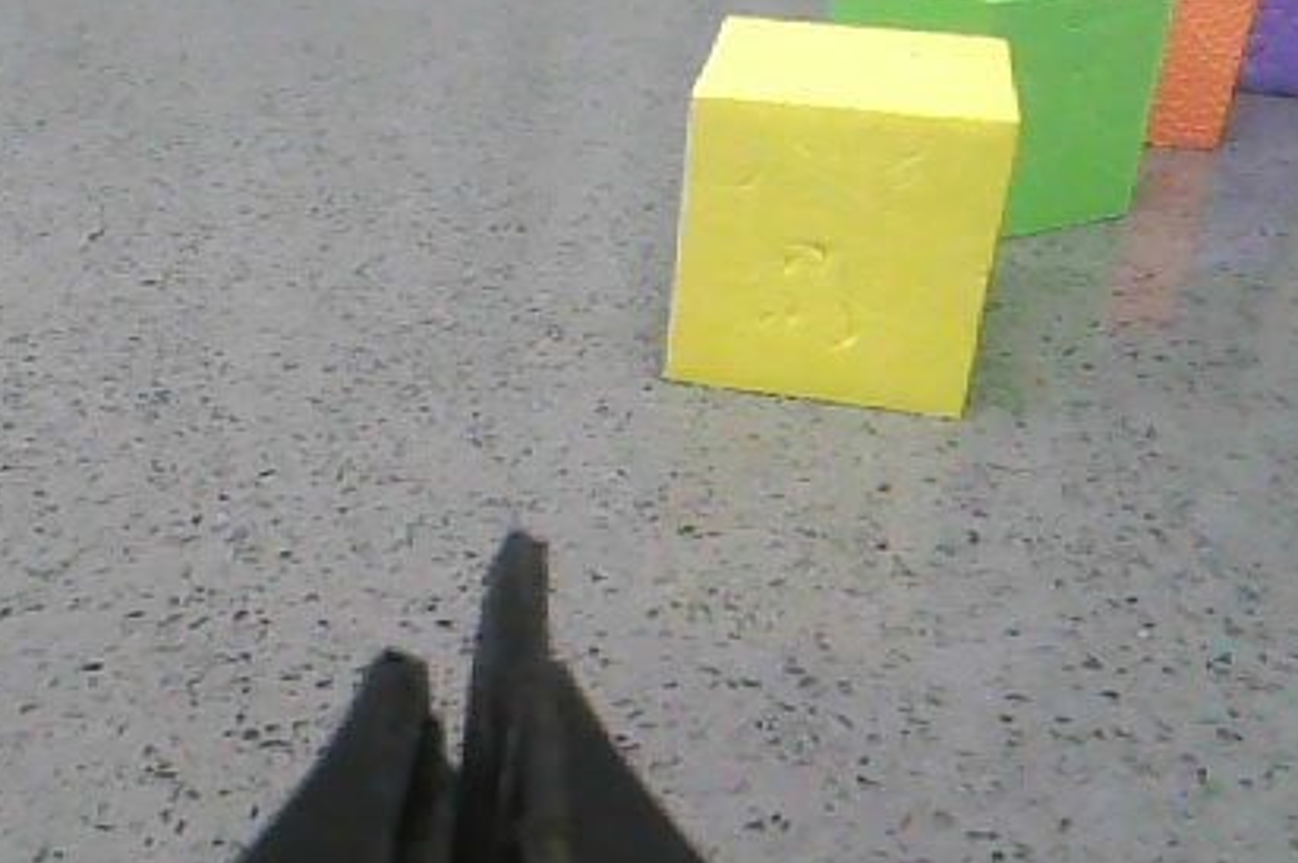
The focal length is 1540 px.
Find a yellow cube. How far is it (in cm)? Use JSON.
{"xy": [849, 149], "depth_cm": 28.9}
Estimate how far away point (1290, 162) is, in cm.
45.3
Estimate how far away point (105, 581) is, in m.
0.254
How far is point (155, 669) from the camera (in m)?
0.233
